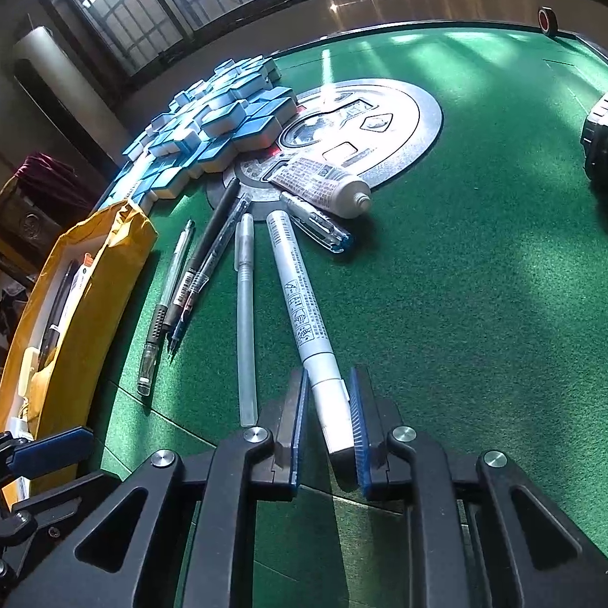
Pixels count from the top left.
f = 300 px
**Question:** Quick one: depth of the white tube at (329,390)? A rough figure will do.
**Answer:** That's 12 centimetres.

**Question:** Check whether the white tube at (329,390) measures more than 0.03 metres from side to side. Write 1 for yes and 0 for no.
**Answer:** 0

